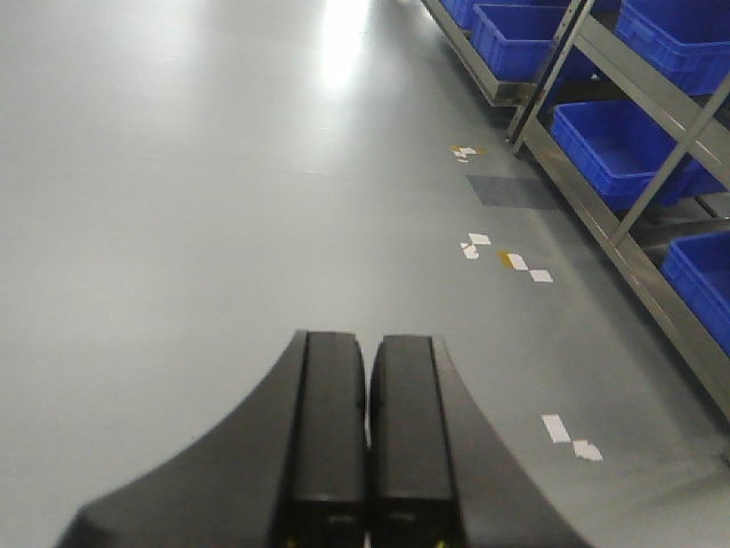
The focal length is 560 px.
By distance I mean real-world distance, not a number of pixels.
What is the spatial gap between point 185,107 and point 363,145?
654 millimetres

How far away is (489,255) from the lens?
1.75 m

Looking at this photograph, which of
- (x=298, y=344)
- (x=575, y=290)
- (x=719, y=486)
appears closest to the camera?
(x=298, y=344)

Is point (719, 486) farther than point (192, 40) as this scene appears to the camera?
No

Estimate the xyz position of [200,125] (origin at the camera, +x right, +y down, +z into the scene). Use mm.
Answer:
(-534, -439, 1963)

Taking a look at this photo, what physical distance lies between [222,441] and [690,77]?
1.61m

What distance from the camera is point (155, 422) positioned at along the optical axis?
1.13 meters

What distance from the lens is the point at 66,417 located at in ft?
3.60

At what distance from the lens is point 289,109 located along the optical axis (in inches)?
86.26

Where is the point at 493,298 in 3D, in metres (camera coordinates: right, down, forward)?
(0.397, 0.135, 1.599)

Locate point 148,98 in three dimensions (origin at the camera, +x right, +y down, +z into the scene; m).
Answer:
(-0.730, -0.544, 2.016)

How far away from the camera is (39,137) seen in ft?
5.65

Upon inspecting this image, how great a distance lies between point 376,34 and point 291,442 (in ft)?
9.85

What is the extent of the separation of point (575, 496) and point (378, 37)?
2.33 metres

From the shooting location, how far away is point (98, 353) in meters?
1.21

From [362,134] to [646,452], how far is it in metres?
1.41

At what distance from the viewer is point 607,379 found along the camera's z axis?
1.44 metres

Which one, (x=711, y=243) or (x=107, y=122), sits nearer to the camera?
(x=711, y=243)

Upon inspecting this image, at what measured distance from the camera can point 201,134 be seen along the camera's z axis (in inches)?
75.71

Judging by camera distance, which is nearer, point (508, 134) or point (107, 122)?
point (107, 122)

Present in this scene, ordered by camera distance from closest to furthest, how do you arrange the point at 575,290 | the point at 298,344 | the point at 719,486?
the point at 298,344 → the point at 719,486 → the point at 575,290

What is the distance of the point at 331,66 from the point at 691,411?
1.91 metres

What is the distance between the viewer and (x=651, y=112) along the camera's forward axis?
145.6 cm
